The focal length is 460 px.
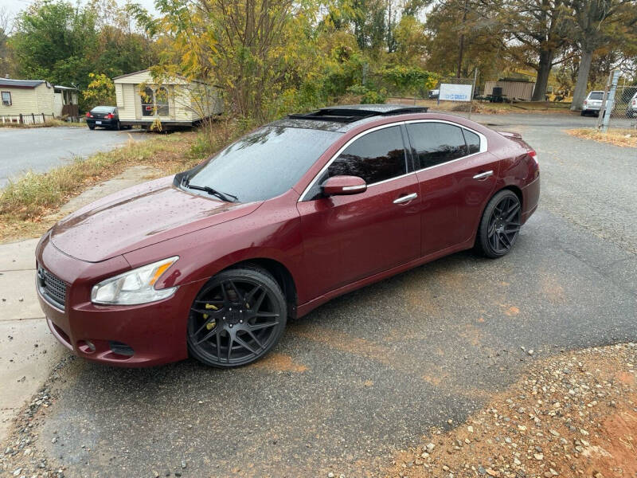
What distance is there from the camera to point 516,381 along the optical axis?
9.57 ft

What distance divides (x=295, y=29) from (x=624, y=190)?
663 centimetres

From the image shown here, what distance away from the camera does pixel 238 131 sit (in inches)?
398

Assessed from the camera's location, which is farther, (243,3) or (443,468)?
(243,3)

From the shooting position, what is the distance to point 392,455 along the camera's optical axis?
2354mm

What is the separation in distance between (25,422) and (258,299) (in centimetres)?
149

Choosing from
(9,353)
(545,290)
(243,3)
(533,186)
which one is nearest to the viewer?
(9,353)

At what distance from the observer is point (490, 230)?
4680 mm

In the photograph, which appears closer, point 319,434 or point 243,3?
point 319,434

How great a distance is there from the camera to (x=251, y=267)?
3.03 meters

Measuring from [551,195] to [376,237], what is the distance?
16.7 feet

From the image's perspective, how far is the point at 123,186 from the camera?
8.56 meters

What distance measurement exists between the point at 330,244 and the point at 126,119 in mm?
27609

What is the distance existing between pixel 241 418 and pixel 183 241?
42.9 inches

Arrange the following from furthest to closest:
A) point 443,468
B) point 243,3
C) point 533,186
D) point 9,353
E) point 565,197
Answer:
point 243,3
point 565,197
point 533,186
point 9,353
point 443,468

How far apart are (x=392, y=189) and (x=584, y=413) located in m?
2.00

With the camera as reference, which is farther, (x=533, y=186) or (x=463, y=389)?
(x=533, y=186)

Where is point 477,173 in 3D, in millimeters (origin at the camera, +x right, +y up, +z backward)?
(1514, 626, -4375)

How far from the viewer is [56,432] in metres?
2.52

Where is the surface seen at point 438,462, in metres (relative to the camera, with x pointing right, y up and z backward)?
(0.60, -1.12, -2.30)

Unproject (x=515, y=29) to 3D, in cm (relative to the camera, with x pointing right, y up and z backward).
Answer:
(1353, 1435, -3152)

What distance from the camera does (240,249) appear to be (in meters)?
2.90

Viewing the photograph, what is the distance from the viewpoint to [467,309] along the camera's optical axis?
3863mm
